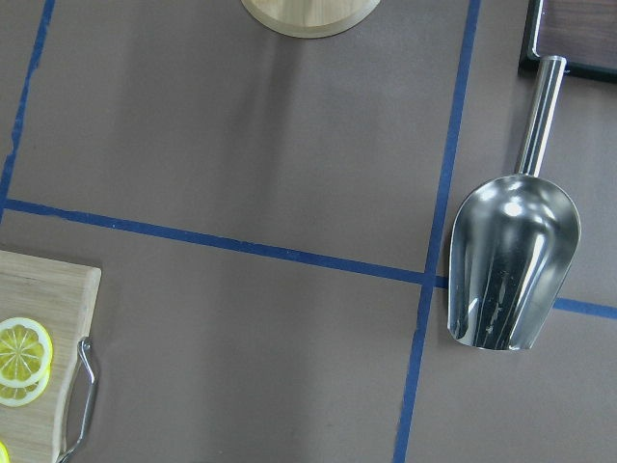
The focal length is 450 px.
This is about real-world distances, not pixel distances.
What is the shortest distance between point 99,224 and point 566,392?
43.6 centimetres

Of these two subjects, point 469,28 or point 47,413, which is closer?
point 47,413

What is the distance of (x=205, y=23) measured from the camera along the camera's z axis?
0.421m

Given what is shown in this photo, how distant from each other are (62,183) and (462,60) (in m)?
0.386

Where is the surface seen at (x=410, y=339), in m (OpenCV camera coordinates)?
(0.087, 0.095, 0.387)

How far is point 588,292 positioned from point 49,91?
524 millimetres

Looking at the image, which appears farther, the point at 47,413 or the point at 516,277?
the point at 47,413

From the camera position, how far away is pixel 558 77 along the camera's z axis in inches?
13.68

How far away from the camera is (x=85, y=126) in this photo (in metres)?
0.418

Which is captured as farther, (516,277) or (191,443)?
(191,443)

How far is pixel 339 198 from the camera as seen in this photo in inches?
15.78

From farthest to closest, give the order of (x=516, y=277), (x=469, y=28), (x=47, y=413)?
(x=469, y=28) > (x=47, y=413) > (x=516, y=277)

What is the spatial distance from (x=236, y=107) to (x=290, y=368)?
24.1 cm

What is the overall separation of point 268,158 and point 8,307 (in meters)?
0.264

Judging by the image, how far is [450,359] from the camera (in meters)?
0.384

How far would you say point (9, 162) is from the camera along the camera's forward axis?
0.419 m

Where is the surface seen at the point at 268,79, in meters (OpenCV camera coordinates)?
(-0.038, -0.139, 0.413)

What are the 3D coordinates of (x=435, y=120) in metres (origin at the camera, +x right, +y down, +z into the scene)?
(0.113, -0.099, 0.402)

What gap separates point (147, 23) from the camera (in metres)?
0.424

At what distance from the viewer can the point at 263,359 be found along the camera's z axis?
39.2 cm

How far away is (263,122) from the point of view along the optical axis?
41.0 cm

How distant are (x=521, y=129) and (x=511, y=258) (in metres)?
0.126

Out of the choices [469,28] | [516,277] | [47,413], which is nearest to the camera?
[516,277]
